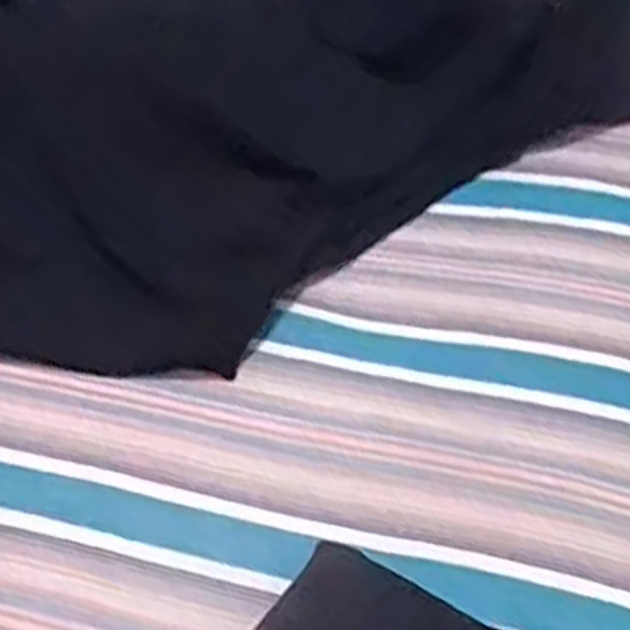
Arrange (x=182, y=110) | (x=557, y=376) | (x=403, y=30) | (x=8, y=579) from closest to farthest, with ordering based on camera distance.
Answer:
1. (x=8, y=579)
2. (x=557, y=376)
3. (x=182, y=110)
4. (x=403, y=30)

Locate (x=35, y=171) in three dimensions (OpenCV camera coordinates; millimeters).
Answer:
(-201, -102, 749)

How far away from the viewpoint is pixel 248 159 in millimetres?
767

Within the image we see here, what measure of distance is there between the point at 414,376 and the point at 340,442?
73 millimetres

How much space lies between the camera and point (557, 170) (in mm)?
821

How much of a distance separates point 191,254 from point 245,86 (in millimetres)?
160

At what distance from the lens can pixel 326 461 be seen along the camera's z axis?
0.642m

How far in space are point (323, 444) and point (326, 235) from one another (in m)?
0.173

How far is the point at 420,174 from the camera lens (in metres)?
0.796

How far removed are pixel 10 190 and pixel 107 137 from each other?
0.264ft

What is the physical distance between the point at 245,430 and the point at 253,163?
8.47 inches

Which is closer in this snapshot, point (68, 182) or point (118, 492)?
point (118, 492)

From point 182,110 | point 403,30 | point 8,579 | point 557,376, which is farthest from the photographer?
point 403,30

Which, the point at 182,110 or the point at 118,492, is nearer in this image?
the point at 118,492

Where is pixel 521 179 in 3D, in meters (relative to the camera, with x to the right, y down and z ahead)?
(0.160, -0.104, 0.814)

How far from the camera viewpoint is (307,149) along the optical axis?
0.781 m

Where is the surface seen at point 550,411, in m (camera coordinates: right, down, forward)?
(0.155, 0.064, 0.672)

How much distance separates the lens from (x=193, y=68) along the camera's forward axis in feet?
2.670

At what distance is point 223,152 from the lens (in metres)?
0.765

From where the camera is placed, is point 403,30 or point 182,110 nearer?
point 182,110

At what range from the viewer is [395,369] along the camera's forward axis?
0.688 meters

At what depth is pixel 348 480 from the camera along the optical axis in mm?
635
